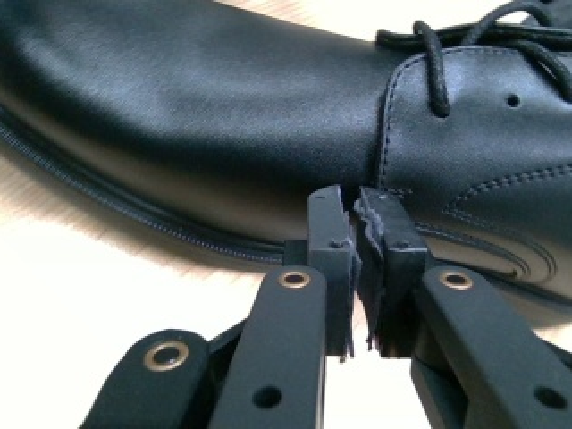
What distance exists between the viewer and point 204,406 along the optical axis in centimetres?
5.7

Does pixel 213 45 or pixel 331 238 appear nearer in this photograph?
pixel 331 238

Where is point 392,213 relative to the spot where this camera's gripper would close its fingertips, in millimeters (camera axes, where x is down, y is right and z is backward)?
(-2, 8, 19)

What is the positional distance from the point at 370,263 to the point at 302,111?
2.06 inches

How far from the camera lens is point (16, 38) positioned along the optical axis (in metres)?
0.126

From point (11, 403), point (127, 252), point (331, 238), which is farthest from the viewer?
point (127, 252)

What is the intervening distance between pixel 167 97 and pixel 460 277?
0.090 metres

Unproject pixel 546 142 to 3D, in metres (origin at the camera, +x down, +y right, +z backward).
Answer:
(-0.025, 0.089, -0.126)

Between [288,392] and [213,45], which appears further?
[213,45]

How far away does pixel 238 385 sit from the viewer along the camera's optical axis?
51 mm

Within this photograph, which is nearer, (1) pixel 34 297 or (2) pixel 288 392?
(2) pixel 288 392

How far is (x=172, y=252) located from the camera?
0.466 feet

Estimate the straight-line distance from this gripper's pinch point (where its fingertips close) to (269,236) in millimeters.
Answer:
36

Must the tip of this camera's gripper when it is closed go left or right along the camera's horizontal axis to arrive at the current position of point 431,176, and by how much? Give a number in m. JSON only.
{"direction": "right", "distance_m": 0.027}

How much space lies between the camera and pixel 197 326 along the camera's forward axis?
13.5 centimetres

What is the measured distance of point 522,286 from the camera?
0.535 feet

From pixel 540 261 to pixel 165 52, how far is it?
0.501 feet

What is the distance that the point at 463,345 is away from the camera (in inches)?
2.20

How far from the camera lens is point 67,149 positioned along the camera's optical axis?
0.427 ft

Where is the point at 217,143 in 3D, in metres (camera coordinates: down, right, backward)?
(-0.020, -0.019, -0.112)

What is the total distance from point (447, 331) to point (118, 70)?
107 mm

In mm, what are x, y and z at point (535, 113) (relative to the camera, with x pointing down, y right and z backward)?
(-33, 82, -122)

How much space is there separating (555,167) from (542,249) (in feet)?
0.107

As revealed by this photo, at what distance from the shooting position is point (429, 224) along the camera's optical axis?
12.6cm

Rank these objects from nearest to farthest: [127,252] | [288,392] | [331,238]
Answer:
1. [288,392]
2. [331,238]
3. [127,252]

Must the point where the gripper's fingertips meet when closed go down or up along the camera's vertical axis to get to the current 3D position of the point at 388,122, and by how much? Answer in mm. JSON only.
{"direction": "up", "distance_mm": 29}

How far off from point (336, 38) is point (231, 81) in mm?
50
